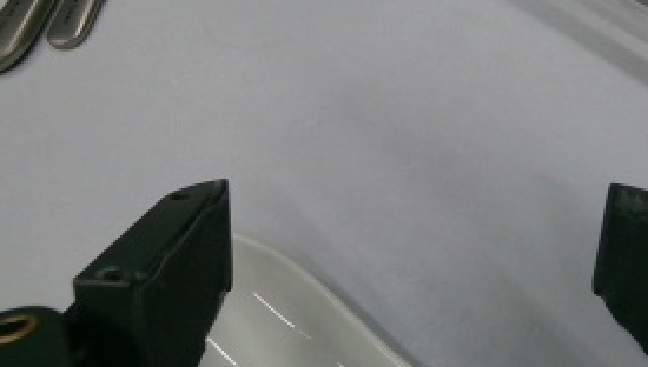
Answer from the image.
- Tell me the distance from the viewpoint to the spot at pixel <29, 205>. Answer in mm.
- roughly 148 millimeters
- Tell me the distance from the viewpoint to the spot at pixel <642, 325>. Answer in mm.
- roughly 78 millimeters
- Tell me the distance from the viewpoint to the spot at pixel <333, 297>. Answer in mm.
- roughly 118 millimeters
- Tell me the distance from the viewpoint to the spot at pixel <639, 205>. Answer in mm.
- roughly 79 millimeters
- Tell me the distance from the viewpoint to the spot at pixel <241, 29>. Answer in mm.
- roughly 176 millimeters
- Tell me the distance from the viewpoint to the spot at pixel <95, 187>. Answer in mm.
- roughly 149 millimeters
